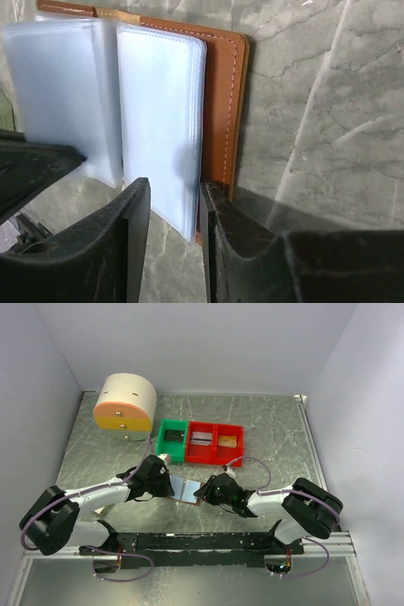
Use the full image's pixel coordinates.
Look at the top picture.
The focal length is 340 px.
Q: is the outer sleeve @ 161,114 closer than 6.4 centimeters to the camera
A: no
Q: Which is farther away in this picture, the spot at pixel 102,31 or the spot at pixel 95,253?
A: the spot at pixel 102,31
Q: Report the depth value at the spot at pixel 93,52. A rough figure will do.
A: 16 centimeters
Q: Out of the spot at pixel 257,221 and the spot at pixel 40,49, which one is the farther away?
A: the spot at pixel 40,49
